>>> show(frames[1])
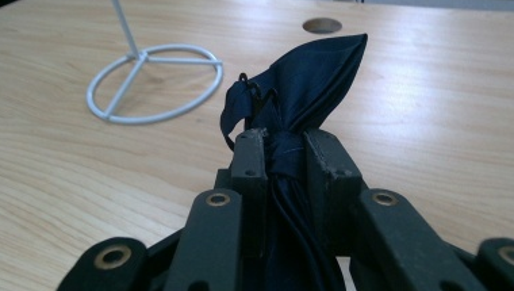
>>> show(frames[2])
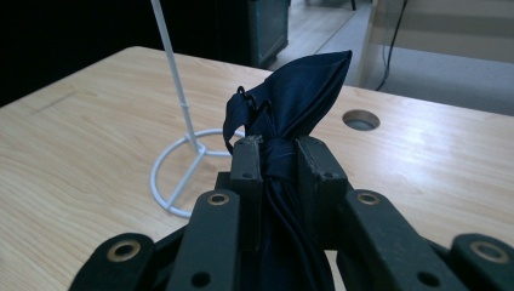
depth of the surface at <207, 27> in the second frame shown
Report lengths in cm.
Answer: 132.1 centimeters.
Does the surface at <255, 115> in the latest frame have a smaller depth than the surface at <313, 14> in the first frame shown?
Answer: Yes.
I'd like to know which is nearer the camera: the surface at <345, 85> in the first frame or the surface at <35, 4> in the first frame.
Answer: The surface at <345, 85> in the first frame.
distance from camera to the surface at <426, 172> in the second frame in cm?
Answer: 28.3 centimeters.
